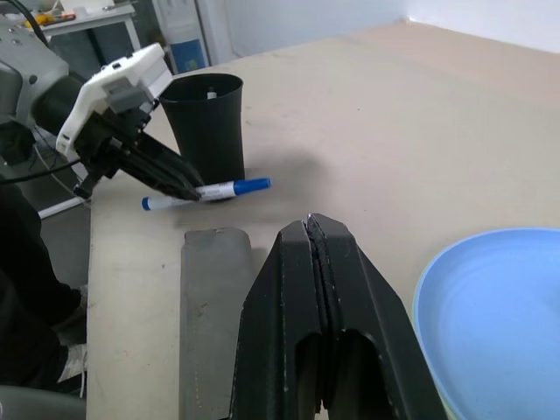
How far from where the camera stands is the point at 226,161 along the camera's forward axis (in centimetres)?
35.0

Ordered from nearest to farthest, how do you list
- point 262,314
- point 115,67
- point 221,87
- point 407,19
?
point 262,314, point 115,67, point 221,87, point 407,19

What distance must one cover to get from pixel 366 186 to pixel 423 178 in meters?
0.063

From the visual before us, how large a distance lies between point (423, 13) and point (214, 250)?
89.5 cm

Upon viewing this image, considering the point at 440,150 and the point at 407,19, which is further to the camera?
the point at 407,19

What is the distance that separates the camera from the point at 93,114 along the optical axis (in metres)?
0.270

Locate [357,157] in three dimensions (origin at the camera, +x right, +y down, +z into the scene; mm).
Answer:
(98, -62, 415)

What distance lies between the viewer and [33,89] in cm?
26.7

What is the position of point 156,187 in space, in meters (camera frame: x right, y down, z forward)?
(-0.118, -0.020, 0.339)

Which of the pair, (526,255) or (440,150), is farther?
(440,150)

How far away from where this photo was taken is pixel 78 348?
1059 mm

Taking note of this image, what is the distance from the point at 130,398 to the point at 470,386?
21.1 centimetres

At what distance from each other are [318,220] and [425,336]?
6.50 inches

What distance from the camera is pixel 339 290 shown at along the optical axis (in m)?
0.064

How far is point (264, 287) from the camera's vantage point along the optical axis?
0.068 metres

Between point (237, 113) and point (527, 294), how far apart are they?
11.10 inches

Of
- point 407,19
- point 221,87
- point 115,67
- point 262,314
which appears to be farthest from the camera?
point 407,19

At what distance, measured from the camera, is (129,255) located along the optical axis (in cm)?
32.9

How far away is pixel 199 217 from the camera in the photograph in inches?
14.14

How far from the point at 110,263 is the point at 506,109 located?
0.523 m

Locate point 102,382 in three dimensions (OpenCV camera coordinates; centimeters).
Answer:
(-12.1, 12.2, 23.7)

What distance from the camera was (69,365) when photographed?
101.1 centimetres

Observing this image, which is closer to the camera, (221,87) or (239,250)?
(239,250)
